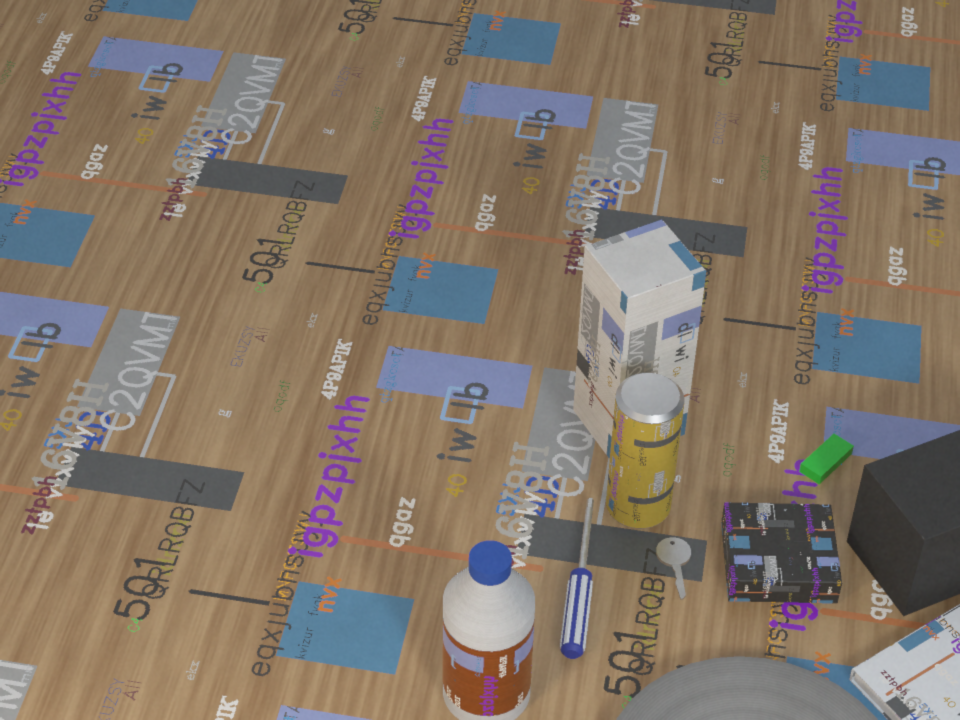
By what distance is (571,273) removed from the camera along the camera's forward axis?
1804 mm

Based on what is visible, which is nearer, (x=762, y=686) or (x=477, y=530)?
(x=762, y=686)

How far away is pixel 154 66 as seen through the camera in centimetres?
200.9

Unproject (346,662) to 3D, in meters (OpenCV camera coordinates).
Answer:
(-0.101, 0.230, 1.500)

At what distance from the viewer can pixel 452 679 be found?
143.8 centimetres

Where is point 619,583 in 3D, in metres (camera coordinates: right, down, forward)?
(0.110, 0.176, 1.556)

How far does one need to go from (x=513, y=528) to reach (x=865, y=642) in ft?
0.95

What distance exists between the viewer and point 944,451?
1.53m

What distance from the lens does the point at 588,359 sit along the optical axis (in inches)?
63.66

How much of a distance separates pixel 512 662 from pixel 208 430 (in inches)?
15.34

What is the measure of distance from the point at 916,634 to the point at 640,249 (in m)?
0.36

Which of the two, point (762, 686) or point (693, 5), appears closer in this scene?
point (762, 686)

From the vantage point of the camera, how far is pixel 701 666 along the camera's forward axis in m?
1.48

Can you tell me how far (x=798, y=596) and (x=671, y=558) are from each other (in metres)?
0.10

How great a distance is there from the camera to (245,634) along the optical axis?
151.7 centimetres

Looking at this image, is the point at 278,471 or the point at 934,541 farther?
the point at 278,471

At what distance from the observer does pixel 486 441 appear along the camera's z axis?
1659 mm
